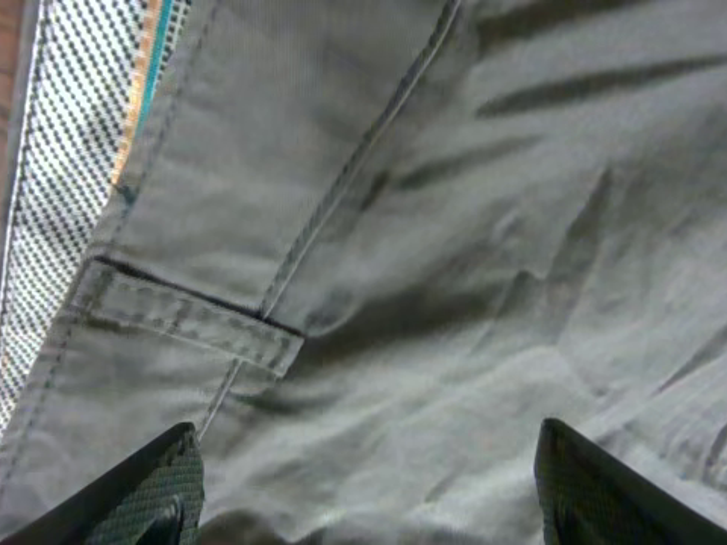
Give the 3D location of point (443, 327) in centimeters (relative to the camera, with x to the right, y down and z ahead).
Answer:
(2.3, 1.6, 14.0)

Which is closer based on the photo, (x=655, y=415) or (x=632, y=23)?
(x=632, y=23)

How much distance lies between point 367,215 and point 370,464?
0.288 ft

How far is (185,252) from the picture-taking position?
0.12 metres

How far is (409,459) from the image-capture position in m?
0.17

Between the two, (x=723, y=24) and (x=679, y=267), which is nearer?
(x=723, y=24)

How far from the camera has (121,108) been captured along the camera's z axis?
99mm

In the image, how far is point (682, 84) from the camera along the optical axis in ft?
0.40

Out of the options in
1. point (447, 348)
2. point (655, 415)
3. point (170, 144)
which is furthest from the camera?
point (655, 415)

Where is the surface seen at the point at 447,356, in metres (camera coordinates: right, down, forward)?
(0.025, 0.025, 0.146)

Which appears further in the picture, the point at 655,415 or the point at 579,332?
the point at 655,415

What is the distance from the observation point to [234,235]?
116 millimetres

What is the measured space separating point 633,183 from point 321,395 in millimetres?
105

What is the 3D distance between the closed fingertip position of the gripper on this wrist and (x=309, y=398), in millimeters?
51

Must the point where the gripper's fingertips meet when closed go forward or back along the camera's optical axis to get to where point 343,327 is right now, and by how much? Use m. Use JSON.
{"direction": "forward", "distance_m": 0.039}

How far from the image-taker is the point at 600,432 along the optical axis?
0.18 m

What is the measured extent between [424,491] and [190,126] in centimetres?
14.2

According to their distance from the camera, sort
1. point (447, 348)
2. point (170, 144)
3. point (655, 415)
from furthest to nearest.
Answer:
1. point (655, 415)
2. point (447, 348)
3. point (170, 144)

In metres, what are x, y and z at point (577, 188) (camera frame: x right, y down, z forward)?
(0.057, -0.022, 0.129)

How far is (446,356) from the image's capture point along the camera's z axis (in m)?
0.15

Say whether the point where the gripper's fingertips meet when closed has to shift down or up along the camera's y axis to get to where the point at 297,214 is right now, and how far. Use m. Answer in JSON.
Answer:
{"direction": "up", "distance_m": 0.048}

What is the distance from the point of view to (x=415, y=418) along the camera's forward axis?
0.16 m

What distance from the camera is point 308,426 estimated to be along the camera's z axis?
14.8 centimetres

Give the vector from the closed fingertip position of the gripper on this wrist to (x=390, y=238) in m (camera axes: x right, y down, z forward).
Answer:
(0.006, -0.042, 0.028)

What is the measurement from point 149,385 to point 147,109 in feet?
0.23

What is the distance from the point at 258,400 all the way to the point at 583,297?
0.10 m

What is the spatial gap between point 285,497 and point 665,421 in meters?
0.14
